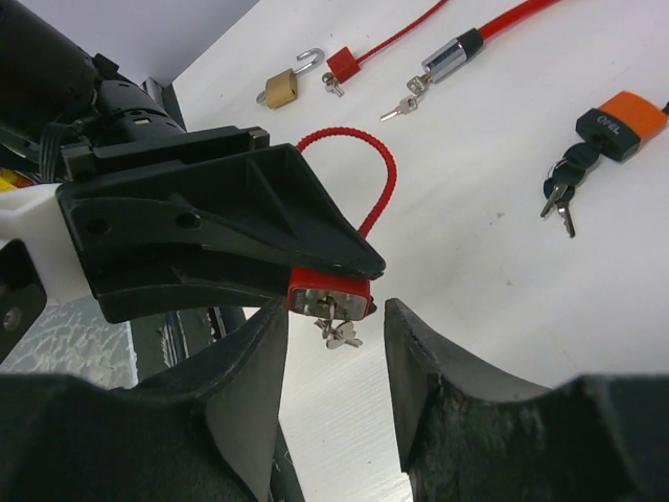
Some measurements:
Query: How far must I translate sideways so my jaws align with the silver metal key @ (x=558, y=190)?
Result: Right 17.3 centimetres.
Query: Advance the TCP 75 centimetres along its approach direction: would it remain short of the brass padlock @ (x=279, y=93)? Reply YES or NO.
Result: NO.
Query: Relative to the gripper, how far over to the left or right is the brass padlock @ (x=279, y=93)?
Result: Left 7.6 centimetres.
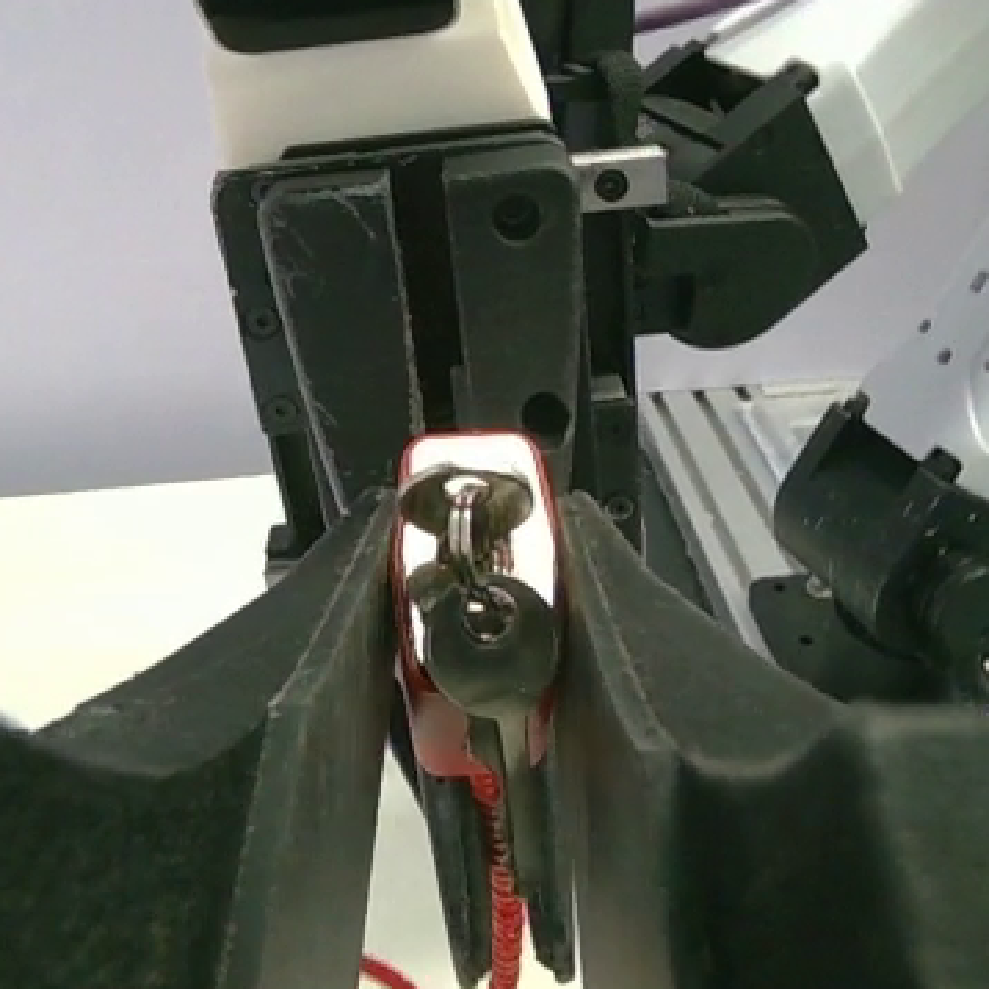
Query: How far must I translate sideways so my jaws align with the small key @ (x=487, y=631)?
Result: Right 0.3 centimetres.
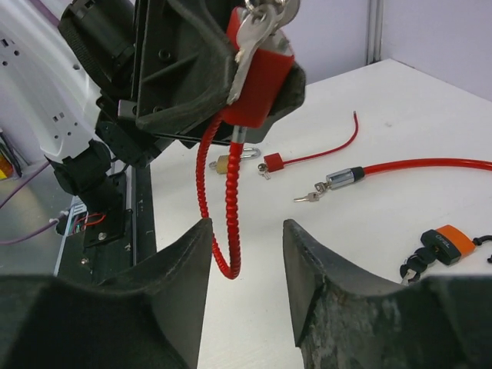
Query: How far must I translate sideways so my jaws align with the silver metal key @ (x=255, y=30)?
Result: Right 0.3 centimetres.
